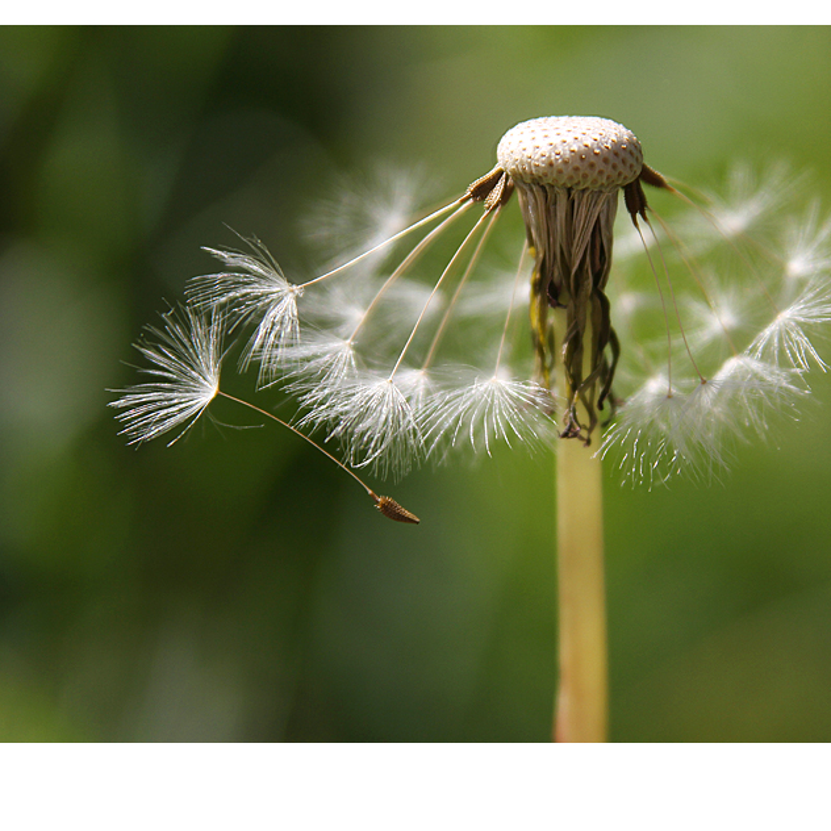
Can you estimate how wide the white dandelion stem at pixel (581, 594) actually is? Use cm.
0.3 centimetres
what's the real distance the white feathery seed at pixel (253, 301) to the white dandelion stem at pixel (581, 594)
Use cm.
3.0 centimetres
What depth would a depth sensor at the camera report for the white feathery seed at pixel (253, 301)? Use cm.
5.9 centimetres
